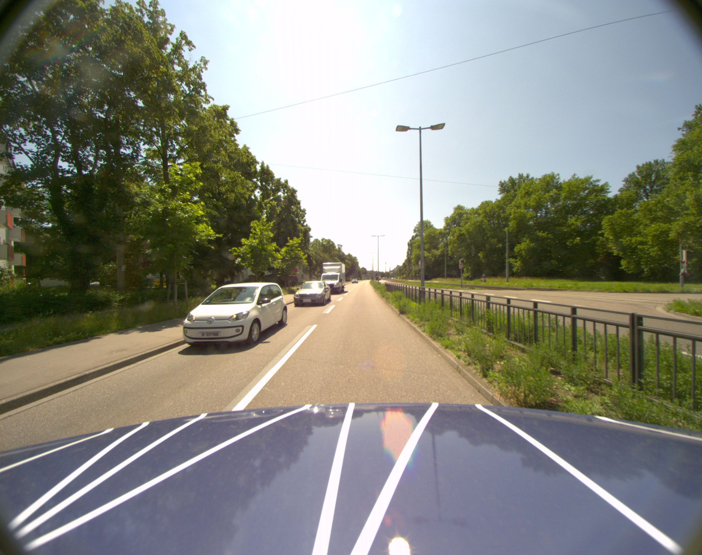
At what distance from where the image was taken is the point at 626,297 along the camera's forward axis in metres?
16.6

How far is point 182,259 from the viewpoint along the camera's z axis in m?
10.4

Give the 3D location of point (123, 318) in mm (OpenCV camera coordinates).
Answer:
(-7390, 1231, 7944)

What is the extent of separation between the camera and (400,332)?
7.33 meters

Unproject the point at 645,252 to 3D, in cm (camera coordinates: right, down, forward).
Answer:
(3840, -368, 3232)

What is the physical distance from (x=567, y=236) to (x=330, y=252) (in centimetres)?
5475

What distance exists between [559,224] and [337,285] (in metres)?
52.5

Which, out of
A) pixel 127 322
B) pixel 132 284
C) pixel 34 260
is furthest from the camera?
pixel 34 260

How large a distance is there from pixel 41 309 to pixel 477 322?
14.7 m

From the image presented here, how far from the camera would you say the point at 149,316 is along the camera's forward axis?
8706 millimetres

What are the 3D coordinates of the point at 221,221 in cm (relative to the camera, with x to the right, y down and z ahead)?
(-1174, -525, 2220)

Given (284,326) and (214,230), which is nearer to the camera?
(284,326)

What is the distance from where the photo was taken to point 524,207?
59.9m

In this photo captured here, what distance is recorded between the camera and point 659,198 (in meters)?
34.8

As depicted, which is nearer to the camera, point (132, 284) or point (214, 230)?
point (132, 284)

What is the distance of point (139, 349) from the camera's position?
5.72m

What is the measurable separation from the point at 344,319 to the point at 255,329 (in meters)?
4.42

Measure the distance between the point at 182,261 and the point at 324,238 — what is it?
55.0 metres

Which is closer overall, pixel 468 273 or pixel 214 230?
pixel 214 230

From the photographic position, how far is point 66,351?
221 inches

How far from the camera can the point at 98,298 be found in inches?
438

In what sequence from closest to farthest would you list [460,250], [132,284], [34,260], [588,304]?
[588,304] → [132,284] → [34,260] → [460,250]

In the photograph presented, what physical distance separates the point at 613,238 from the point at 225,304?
169 feet
